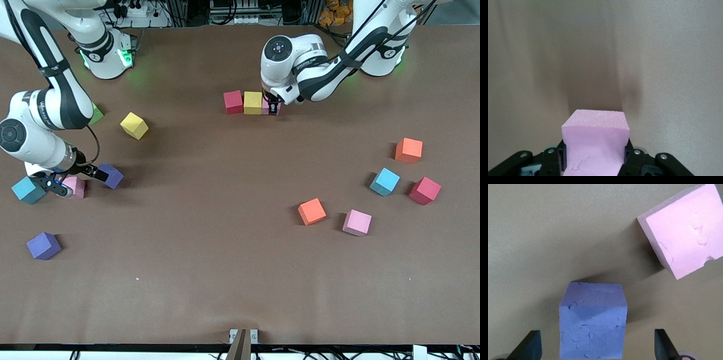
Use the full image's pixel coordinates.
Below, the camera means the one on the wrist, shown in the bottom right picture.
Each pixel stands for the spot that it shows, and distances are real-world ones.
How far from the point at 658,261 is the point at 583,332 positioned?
11.3 centimetres

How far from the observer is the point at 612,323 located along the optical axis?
18.0cm

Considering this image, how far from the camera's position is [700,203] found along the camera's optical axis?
146 mm

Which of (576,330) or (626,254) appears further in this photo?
(626,254)

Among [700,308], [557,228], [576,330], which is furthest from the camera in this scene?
[700,308]

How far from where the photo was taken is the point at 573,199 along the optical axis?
0.200 meters

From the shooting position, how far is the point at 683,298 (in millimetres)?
235

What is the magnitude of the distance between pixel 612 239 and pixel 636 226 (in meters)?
0.030

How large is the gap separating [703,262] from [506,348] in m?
0.257

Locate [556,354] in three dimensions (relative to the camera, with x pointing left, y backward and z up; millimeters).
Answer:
(64, -261, -109)

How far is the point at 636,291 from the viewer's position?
23.2cm

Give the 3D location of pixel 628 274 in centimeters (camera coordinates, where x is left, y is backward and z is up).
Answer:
(-2.7, -22.6, -0.2)

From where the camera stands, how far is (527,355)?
129 millimetres

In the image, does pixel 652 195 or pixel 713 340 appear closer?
pixel 652 195

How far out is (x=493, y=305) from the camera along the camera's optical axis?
0.785ft

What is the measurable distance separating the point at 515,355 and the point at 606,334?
8.5 centimetres

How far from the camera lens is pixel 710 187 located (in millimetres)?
143
